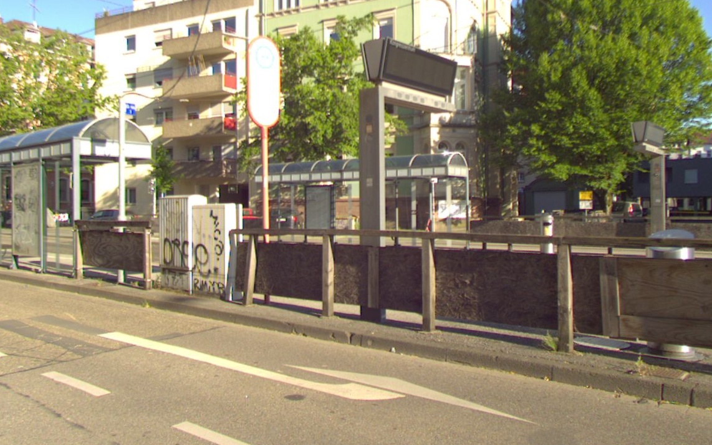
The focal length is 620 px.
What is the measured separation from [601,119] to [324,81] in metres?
13.5

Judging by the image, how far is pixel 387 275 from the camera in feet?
22.7

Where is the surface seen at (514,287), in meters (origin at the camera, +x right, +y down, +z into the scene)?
(1.48, 0.58, 5.92)

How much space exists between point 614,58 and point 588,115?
2.69 meters

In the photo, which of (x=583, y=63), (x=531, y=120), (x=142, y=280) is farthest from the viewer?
(x=531, y=120)

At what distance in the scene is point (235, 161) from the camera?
40.9 m

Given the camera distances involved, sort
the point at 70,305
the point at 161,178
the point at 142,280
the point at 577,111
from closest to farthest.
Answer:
the point at 70,305
the point at 142,280
the point at 577,111
the point at 161,178

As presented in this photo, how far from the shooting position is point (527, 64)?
107ft

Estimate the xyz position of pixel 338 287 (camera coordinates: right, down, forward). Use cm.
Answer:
(-21, 74, 735)

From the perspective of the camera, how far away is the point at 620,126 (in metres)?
30.1

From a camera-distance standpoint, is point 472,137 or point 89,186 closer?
point 472,137

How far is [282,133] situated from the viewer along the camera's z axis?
1292 inches

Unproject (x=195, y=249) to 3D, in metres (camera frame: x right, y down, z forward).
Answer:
(-2.39, 0.39, 9.17)

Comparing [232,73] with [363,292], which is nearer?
[363,292]

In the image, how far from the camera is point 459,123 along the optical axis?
1375 inches

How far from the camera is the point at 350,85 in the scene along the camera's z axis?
31.9 metres

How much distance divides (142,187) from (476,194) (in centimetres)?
2424

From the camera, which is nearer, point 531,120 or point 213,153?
point 531,120

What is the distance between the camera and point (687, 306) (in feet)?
16.6

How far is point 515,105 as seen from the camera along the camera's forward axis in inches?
1277

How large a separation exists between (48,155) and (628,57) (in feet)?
81.7

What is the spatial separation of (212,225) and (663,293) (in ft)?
19.2

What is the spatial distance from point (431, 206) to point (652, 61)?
1531 cm
